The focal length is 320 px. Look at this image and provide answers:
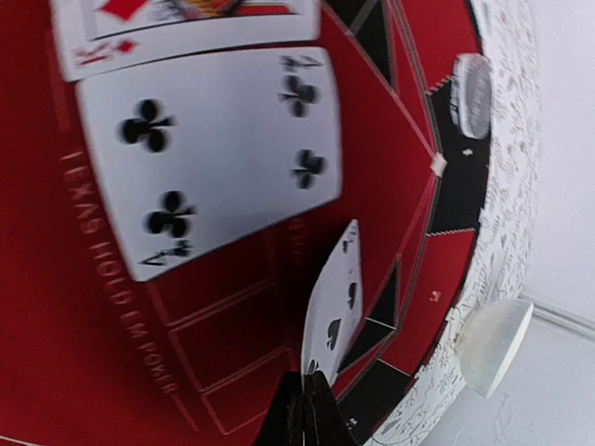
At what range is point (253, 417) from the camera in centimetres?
13.5

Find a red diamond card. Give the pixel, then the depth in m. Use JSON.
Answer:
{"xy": [186, 28], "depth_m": 0.076}

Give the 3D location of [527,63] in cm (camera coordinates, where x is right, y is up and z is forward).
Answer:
(28.2, 19.4, 28.8)

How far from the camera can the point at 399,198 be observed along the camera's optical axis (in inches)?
6.28

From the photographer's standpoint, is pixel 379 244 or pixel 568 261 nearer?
pixel 379 244

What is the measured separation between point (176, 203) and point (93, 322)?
4.7 centimetres

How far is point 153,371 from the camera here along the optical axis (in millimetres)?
97

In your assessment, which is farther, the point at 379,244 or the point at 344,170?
the point at 379,244

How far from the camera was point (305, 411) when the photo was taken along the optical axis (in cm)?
7.5

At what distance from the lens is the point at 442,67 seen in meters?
0.16

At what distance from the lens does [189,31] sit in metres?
0.08

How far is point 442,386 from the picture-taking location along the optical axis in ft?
1.11

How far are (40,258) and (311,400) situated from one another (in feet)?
0.28

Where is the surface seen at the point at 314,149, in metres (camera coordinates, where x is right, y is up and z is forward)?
(0.006, 0.027, 0.116)

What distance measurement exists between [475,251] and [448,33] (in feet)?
0.65

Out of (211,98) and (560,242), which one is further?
(560,242)

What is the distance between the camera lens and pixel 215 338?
4.36 inches

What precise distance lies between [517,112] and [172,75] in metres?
0.35
